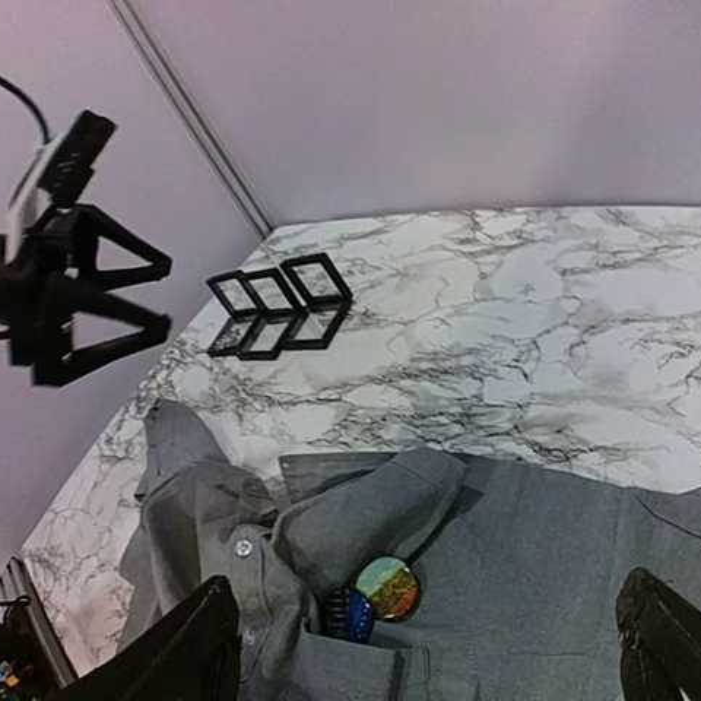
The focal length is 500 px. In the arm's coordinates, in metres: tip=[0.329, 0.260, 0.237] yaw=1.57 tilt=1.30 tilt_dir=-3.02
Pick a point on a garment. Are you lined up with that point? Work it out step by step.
Garment: pixel (522, 551)
Spot straight below the gripper: (575, 697)
Offset right in the image ≈ -0.019 m
Offset up in the image ≈ 0.100 m
Image right, in the arm's axes = (cos(yaw), sin(yaw)) = (cos(1.57), sin(1.57)) = (0.001, 1.000)
Image up, in the arm's axes = (-sin(yaw), cos(yaw)) = (-1.000, 0.001)
Move = offset right × image right + offset up × image up = -0.019 × (0.001, 1.000) + 0.100 × (-1.000, 0.001) = (-0.100, -0.019) m
Goal = tip + move = (0.329, 0.260) + (-0.100, -0.019) = (0.229, 0.241) m
Length of the move = √((-0.100)² + (-0.019)²) = 0.102 m
Lined up (within 0.02 m)? 0.102 ≥ 0.02, so no
